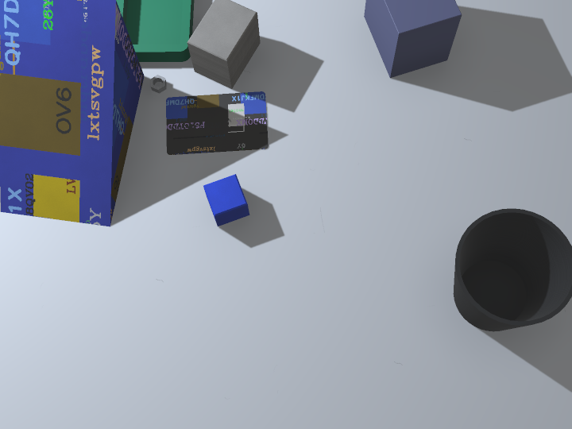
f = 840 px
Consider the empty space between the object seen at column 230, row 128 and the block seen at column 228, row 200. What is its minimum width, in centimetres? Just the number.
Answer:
3.2
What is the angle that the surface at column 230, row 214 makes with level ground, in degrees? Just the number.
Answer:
89
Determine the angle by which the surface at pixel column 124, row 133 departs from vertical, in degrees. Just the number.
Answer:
0
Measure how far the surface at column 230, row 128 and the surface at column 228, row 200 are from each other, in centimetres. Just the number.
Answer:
8.0
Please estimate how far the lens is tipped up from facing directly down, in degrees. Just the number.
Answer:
19
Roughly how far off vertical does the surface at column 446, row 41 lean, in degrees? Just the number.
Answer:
0
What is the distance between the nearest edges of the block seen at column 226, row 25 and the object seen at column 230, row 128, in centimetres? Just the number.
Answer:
0.4
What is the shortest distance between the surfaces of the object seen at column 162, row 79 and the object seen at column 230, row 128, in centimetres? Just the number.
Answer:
0.8
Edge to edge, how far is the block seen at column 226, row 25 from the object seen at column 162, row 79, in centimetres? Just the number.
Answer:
2.6
